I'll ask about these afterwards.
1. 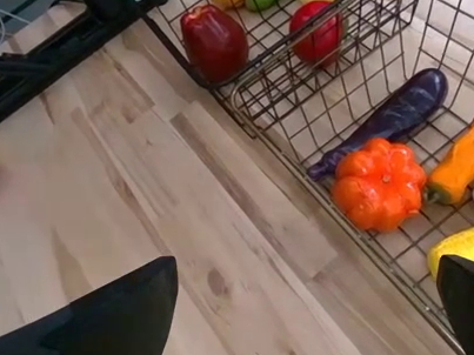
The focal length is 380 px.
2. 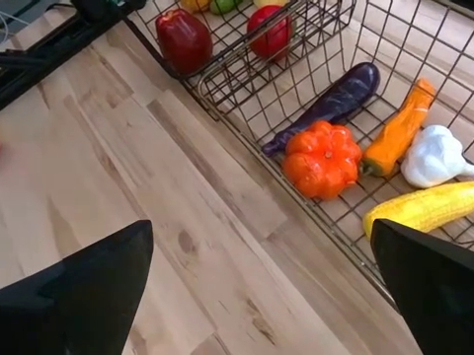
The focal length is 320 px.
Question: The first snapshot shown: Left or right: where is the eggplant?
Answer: right

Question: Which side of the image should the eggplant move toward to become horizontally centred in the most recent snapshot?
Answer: left

